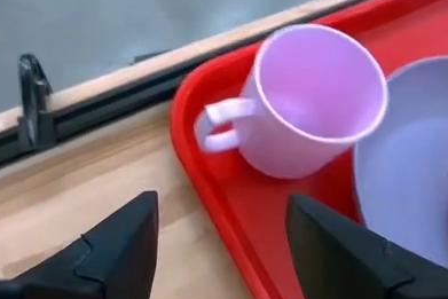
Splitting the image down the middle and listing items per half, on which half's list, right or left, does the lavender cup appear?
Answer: right
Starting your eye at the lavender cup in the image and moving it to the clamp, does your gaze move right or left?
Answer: left
